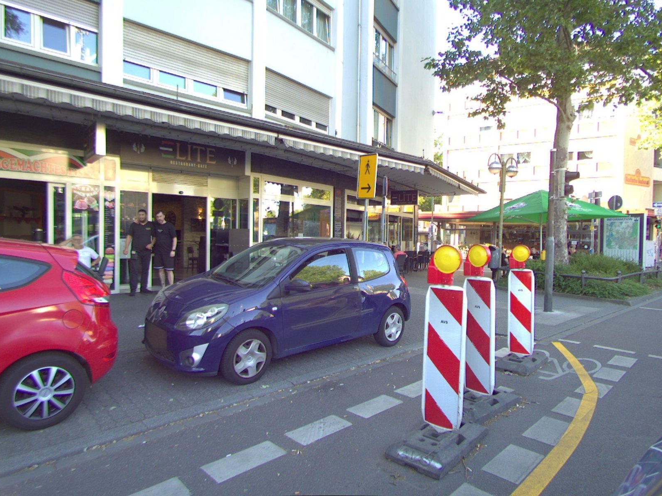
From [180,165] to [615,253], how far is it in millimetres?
13022

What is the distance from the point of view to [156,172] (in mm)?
9935

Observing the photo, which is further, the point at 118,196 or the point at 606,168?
the point at 606,168

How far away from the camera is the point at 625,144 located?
93.3ft

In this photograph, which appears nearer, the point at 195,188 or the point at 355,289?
the point at 355,289

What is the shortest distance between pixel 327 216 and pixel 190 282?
9197 millimetres

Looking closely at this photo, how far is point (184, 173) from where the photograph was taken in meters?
10.4

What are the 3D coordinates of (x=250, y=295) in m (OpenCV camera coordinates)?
(-0.84, 0.48, 4.28)

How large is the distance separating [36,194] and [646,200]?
1448 inches

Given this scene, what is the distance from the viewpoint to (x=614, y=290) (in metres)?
10.2

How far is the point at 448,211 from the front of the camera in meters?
32.5

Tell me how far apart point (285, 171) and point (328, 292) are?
7399 millimetres

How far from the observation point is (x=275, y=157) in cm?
1146

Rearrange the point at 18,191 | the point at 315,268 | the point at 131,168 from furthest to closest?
1. the point at 18,191
2. the point at 131,168
3. the point at 315,268

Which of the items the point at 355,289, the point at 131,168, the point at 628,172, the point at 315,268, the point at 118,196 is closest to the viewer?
the point at 355,289

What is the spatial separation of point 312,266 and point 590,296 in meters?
8.23

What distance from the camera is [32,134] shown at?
25.3 ft

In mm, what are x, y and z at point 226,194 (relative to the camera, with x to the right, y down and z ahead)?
(-2837, -1406, 11159)

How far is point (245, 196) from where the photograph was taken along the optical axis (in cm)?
1099

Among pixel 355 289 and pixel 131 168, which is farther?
pixel 131 168

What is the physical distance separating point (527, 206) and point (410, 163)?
5.41 meters

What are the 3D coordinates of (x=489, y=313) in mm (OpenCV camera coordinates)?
(3202, 1278, 8282)

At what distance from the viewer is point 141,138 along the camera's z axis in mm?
9014
